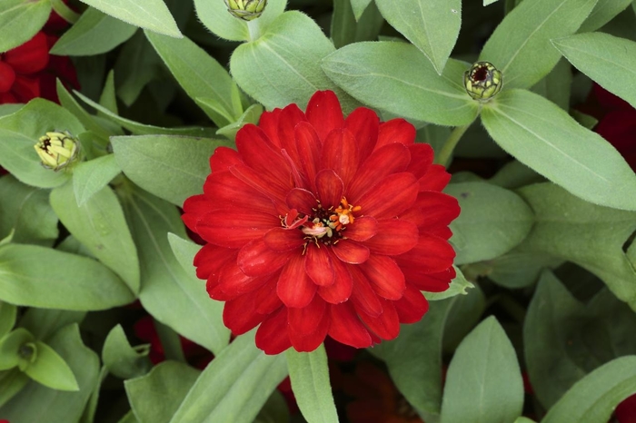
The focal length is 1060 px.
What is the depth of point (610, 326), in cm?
32.1
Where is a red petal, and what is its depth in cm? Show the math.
Pixel: (234, 227)
Edge pixels: (195, 231), (280, 223)
Size in pixels = √((280 - 195)² + (231 - 223)²) = 85 px
Real size ≈ 1.9 cm
Distance from the camera = focal length × real size / size in pixels = 1060 × 1.9 / 85 = 23.7 cm
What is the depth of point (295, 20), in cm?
25.9
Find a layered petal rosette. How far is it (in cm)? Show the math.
Pixel: (324, 227)
Edge pixels: (199, 251), (455, 202)
Size in pixels = √((455 - 199)² + (251 - 202)²) = 261 px
Real size ≈ 5.8 cm
Distance from the camera = focal length × real size / size in pixels = 1060 × 5.8 / 261 = 23.6 cm
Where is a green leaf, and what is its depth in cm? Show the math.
Pixel: (170, 275)
Edge pixels: (132, 190), (215, 353)
Size in pixels = √((215 - 132)² + (353 - 190)²) = 183 px
Real size ≈ 5.1 cm
Distance from the camera = focal length × real size / size in pixels = 1060 × 5.1 / 183 = 29.5 cm
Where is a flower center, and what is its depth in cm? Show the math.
Pixel: (322, 222)
Edge pixels: (283, 226), (359, 211)
Size in pixels = √((359 - 283)² + (226 - 211)²) = 77 px
Real size ≈ 1.8 cm
Distance from the camera = focal length × real size / size in pixels = 1060 × 1.8 / 77 = 24.8 cm
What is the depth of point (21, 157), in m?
0.282
